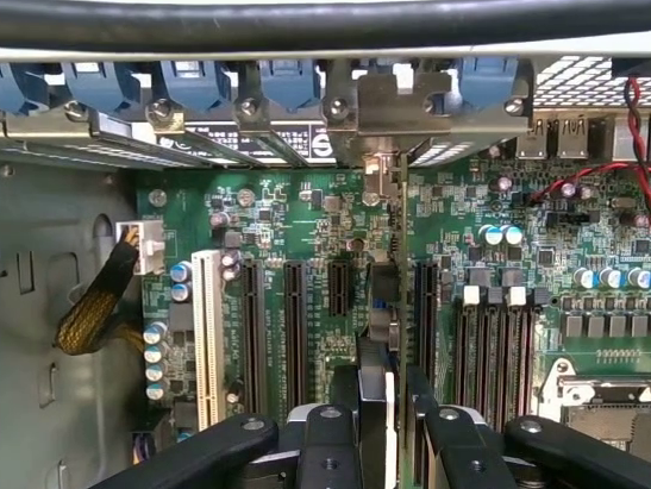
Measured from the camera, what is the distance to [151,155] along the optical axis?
0.162m

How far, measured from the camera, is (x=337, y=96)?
10.7 cm

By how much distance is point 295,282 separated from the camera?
0.214 metres

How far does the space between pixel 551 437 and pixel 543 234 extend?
138 mm

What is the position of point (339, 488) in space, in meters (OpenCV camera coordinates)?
(0.002, 0.041, 0.078)

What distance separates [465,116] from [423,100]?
0.034 feet

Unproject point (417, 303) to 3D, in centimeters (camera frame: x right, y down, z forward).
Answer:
(4.3, 2.8, 21.8)

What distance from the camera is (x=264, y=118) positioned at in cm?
11.0

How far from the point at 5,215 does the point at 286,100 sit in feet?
0.351

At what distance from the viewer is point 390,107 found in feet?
0.350

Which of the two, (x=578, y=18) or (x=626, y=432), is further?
(x=626, y=432)

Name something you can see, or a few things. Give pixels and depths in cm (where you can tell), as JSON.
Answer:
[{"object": "gpu", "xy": [382, 323]}, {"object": "CPU socket", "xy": [612, 400], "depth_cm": 21.9}, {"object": "black cable", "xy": [320, 19]}]

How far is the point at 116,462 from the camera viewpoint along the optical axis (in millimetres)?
215

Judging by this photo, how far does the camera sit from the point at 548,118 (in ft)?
0.637

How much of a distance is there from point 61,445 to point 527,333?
0.667 feet

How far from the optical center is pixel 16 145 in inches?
4.77

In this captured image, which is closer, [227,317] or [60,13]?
[60,13]

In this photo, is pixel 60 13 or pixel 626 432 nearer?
pixel 60 13
